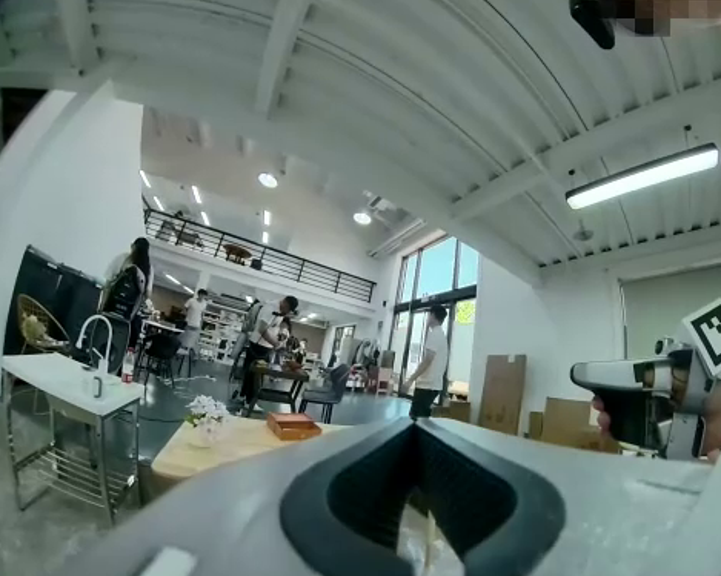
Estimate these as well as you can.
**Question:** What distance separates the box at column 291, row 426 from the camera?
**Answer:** Approx. 1.18 meters

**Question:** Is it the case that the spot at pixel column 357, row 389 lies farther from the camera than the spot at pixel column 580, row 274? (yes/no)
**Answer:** Yes

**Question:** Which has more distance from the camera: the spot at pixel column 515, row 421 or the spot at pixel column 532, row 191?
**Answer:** The spot at pixel column 515, row 421

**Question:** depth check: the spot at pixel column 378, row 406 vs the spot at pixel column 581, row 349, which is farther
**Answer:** The spot at pixel column 378, row 406

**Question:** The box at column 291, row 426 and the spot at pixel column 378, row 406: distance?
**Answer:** Approx. 3.68 meters

